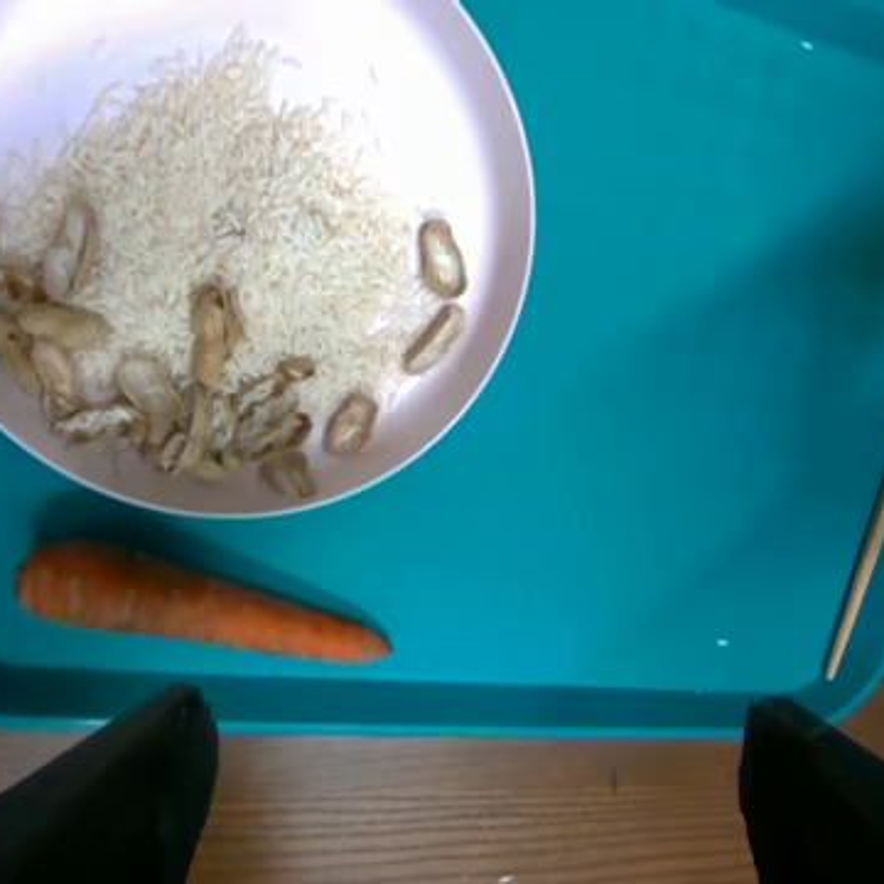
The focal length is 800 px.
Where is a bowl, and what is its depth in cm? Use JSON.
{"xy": [6, 62], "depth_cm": 22.1}
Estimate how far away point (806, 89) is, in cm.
30.1
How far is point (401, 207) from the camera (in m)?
0.26
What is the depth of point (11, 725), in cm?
26.3
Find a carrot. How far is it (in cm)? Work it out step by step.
Pixel: (94, 588)
Edge pixels: (21, 576), (356, 624)
Span in pixels = √((356 − 21)² + (624 − 576)²) = 338 px
Actual span ≈ 11.2 cm
Distance from the camera = focal length × actual span ÷ span in pixels = 800 × 11.2 ÷ 338 = 26.5 cm
